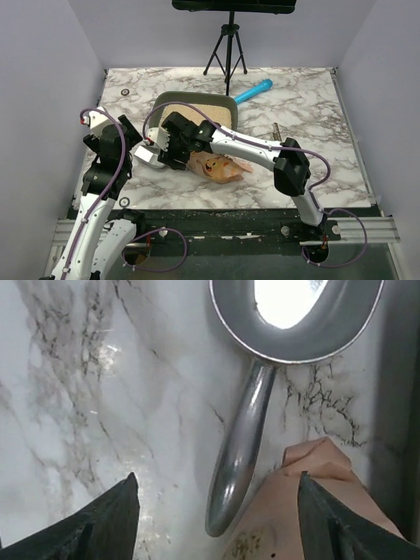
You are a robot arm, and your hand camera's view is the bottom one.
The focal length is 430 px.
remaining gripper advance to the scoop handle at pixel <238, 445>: 4.9 cm
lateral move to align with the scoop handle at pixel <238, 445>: Right: 0.8 cm
